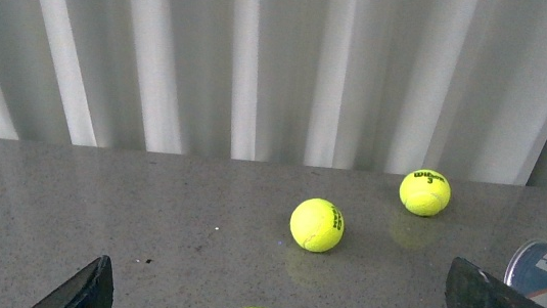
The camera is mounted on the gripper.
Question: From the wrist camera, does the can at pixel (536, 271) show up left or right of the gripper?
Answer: Right.

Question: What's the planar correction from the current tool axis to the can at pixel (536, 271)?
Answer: Right by 27.7 cm, down by 19.4 cm.

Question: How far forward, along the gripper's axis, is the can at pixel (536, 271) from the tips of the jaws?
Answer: 21.8 cm.

